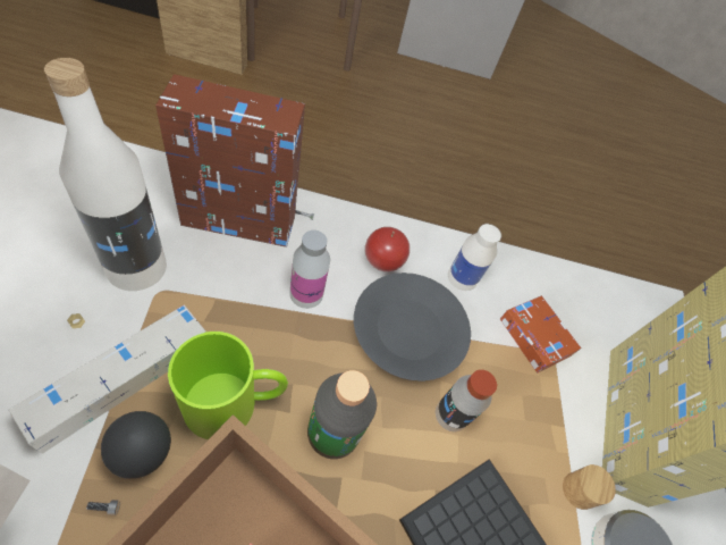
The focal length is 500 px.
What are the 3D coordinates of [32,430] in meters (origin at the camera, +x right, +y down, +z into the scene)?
(-0.333, 0.159, 0.501)

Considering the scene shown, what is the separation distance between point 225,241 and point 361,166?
1081mm

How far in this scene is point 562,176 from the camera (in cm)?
188.1

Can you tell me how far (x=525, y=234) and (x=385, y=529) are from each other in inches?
51.96

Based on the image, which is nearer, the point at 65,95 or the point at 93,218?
the point at 65,95

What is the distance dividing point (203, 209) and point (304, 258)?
0.182 meters

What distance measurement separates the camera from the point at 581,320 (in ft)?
2.446

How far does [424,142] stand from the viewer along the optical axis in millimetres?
1855

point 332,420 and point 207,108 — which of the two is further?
point 207,108

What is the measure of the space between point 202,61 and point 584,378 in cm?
176.3

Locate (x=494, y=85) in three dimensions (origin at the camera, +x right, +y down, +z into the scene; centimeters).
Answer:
(56.1, -79.9, 213.5)

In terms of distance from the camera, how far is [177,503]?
501mm

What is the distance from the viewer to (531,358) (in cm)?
68.2

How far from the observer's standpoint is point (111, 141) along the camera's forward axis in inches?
19.13

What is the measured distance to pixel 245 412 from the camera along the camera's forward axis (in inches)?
21.34

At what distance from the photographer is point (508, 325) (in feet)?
2.315

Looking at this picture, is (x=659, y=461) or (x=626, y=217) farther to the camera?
(x=626, y=217)
